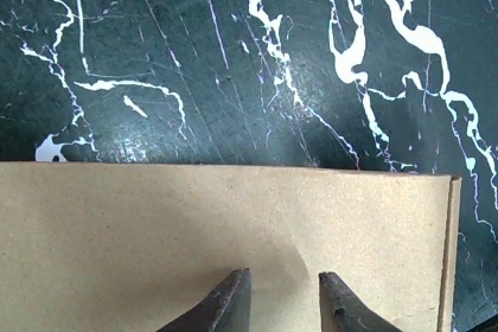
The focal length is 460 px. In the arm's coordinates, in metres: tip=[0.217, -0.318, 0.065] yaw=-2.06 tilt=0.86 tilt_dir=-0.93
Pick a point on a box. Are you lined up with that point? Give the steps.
Box: pixel (75, 260)
Going straight down, the gripper lands at: (275, 280)
Offset right in the image ≈ -0.060 m
Offset up in the image ≈ 0.011 m
Image right, in the arm's axes = (cos(yaw), sin(yaw)) = (cos(-2.06), sin(-2.06)) = (-0.470, -0.883)
Image up, in the arm's axes = (-sin(yaw), cos(yaw)) = (0.883, -0.470)
Move = offset right × image right + offset up × image up = -0.060 × (-0.470, -0.883) + 0.011 × (0.883, -0.470) = (0.038, 0.048) m
New position = tip + move = (0.217, -0.318) + (0.038, 0.048) = (0.255, -0.270) m
Distance to move = √(0.038² + 0.048²) = 0.061 m
Lined up (within 0.02 m)? 0.061 ≥ 0.02, so no
